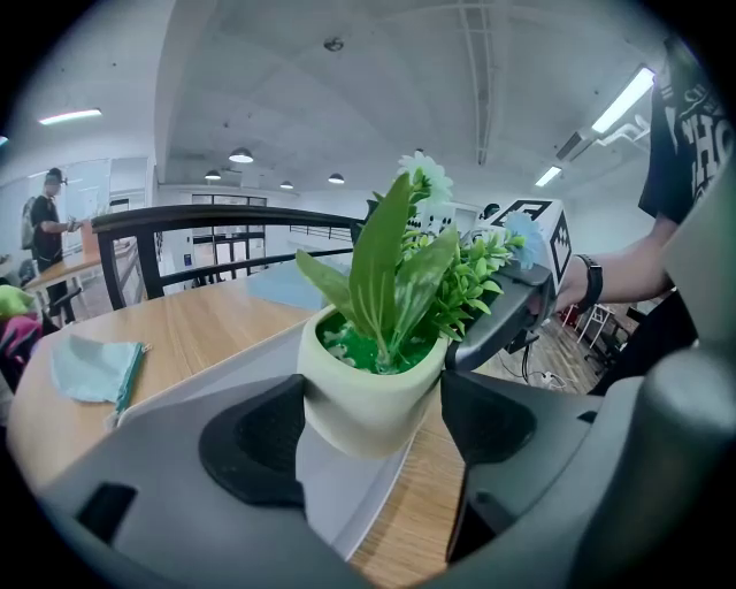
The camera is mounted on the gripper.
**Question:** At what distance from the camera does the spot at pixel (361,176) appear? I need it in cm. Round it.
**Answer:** I'd estimate 558 cm.

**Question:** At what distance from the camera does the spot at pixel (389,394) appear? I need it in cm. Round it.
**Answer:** I'd estimate 6 cm.

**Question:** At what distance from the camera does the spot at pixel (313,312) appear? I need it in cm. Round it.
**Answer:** I'd estimate 45 cm.

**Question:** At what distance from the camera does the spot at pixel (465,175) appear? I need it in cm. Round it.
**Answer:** I'd estimate 440 cm.

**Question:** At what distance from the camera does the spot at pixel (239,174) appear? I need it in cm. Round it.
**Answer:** I'd estimate 467 cm.

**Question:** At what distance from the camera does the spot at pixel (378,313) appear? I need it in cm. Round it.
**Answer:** I'd estimate 8 cm.

